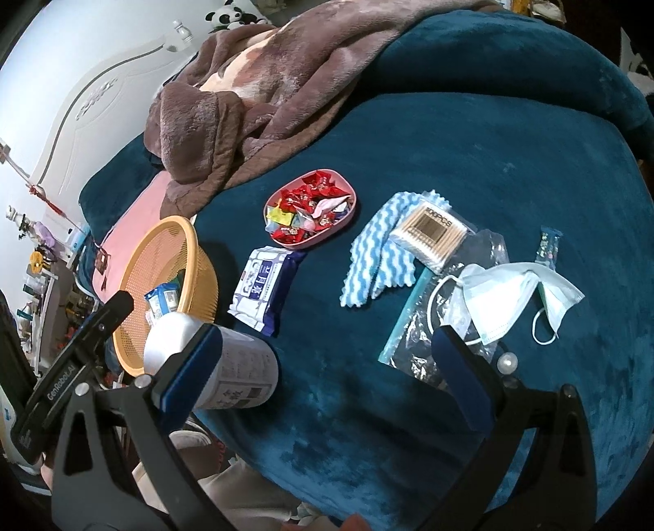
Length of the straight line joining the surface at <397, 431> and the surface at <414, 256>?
Roughly 0.200 meters.
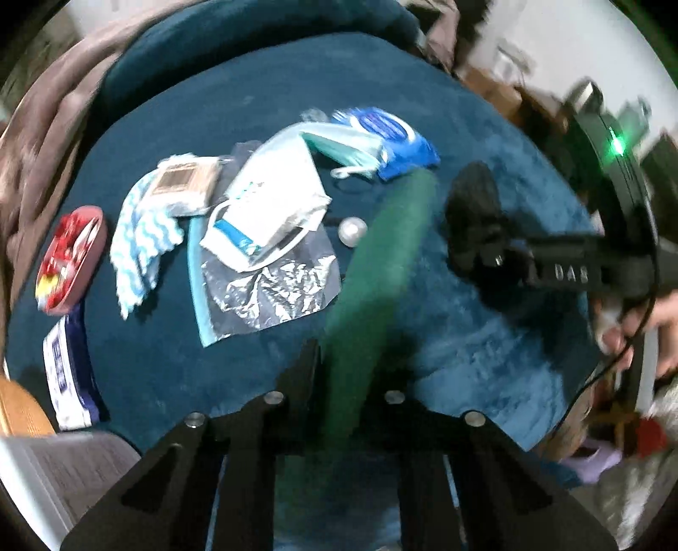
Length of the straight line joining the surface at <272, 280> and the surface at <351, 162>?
Roughly 0.125 meters.
